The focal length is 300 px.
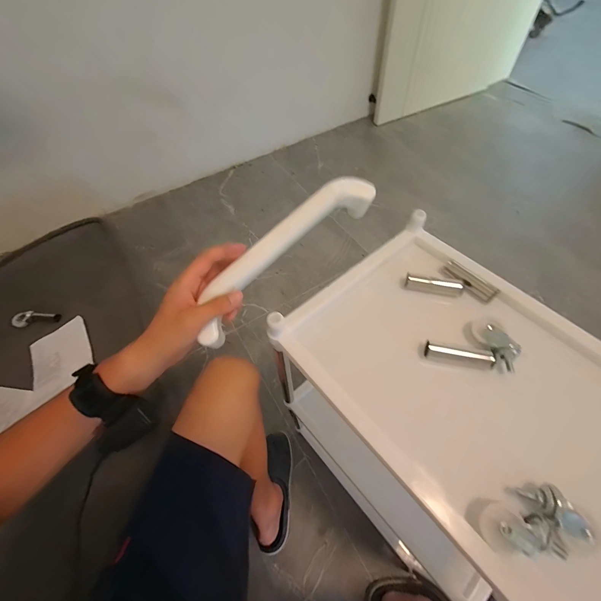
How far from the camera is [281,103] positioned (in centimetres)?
152.2

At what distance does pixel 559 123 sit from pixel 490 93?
42.7cm

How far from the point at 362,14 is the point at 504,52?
35.04 inches

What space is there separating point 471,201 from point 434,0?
91.1 centimetres

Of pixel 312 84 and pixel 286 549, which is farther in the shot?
pixel 312 84

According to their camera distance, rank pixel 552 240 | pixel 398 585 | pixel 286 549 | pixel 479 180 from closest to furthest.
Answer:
pixel 398 585
pixel 286 549
pixel 552 240
pixel 479 180

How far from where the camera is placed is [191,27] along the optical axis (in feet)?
3.381

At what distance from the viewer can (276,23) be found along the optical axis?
1.237 m

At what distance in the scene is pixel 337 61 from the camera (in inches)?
59.60

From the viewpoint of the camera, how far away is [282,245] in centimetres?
37.7

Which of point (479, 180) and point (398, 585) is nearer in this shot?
point (398, 585)

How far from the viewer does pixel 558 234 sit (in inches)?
46.75

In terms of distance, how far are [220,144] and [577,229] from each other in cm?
160.6

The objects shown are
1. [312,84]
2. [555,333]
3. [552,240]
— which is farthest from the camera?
[312,84]

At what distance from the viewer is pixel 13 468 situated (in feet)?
0.986

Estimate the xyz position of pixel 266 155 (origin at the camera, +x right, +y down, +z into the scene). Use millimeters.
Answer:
(-197, -827, 1694)

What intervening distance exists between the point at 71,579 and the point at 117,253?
0.729 metres

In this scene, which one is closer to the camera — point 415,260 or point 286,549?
point 415,260

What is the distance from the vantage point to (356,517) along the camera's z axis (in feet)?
2.576

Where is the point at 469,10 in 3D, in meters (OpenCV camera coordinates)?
(0.807, -1.383, 1.412)

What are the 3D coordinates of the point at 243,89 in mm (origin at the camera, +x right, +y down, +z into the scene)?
(-262, -966, 1358)

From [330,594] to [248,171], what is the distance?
1.716 m

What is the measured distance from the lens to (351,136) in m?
1.590
